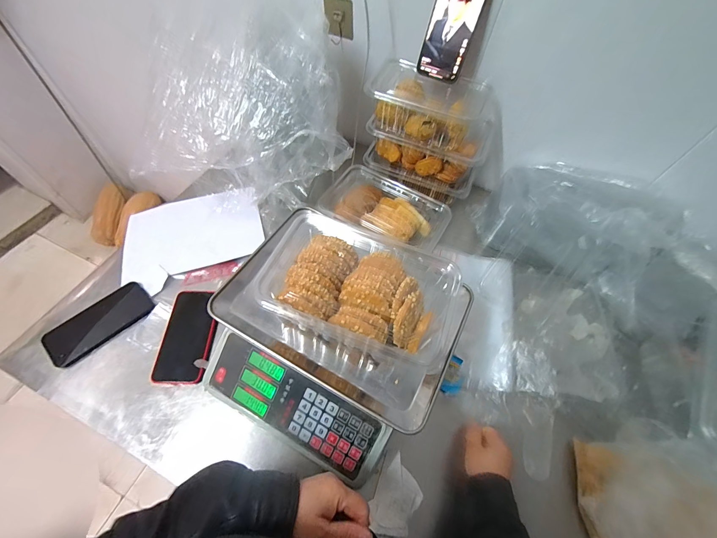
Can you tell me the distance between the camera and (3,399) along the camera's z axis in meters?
1.21

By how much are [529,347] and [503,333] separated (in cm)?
5.0

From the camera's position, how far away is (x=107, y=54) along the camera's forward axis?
53.88 inches

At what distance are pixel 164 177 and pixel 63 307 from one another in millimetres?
1160

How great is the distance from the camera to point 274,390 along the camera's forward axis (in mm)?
447

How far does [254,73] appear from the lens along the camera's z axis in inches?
16.77

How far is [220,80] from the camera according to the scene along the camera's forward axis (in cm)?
43.0

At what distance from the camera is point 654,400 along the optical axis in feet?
1.70

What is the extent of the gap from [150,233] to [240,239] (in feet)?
0.57

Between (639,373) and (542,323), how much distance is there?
0.607ft

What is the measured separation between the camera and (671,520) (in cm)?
37.4

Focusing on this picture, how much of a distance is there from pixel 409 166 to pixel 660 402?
0.60 m

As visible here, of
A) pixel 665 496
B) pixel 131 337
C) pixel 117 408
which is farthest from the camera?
pixel 131 337

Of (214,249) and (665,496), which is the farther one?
(214,249)

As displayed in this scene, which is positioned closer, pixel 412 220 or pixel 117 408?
pixel 117 408

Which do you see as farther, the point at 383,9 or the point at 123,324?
the point at 383,9

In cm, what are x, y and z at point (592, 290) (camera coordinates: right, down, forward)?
(46.5, 4.2, 62.2)

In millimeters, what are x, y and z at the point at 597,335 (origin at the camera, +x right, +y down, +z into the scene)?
(427, 118, 558)

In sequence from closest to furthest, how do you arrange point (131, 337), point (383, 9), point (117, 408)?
point (117, 408)
point (131, 337)
point (383, 9)

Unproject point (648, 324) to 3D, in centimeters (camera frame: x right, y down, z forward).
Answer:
(52.9, 10.1, 57.1)

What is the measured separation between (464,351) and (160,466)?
50.7cm

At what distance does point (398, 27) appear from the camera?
61.9 centimetres

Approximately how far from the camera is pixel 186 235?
2.167 feet
